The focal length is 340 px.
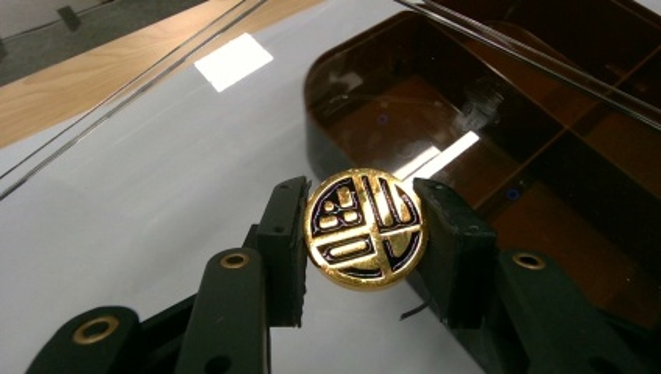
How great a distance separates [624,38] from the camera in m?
0.26

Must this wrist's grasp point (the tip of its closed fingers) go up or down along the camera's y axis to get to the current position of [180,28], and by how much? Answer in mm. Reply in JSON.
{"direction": "up", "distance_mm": 165}

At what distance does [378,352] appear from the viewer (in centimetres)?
19.8

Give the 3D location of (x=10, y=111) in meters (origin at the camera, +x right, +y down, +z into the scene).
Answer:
(-0.260, -0.062, 0.273)

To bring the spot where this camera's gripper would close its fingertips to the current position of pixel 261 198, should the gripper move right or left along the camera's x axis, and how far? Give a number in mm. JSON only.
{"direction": "left", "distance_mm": 59}

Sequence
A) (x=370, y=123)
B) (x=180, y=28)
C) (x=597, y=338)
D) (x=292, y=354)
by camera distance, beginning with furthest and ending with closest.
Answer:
(x=180, y=28) > (x=370, y=123) > (x=292, y=354) > (x=597, y=338)

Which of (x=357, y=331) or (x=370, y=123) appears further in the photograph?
(x=370, y=123)

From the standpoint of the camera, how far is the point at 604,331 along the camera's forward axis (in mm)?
51

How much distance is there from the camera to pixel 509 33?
1.019 feet

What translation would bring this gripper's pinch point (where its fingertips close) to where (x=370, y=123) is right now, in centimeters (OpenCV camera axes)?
(2.1, -5.7, 15.1)

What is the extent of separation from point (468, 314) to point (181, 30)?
36.5cm

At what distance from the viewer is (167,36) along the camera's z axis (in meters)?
0.33

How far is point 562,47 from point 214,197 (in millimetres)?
320

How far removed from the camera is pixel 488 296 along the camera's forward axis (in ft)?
0.24

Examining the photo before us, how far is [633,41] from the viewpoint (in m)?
0.25

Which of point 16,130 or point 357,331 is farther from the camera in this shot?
point 16,130

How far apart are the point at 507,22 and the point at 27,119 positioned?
0.42 m

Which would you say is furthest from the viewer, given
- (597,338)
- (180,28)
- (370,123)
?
(180,28)

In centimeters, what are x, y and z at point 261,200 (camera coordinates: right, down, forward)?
(-4.9, 0.9, 23.9)

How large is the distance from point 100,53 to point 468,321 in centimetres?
37.5

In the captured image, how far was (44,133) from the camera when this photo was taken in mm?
259

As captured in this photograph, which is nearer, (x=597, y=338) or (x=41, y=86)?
(x=597, y=338)

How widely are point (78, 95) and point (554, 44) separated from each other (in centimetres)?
41.9

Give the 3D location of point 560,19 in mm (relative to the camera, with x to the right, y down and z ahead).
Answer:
(194, -142, 284)

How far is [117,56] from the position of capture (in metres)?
0.31

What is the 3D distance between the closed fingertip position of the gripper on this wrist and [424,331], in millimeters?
129

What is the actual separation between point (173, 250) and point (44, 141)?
0.473 feet
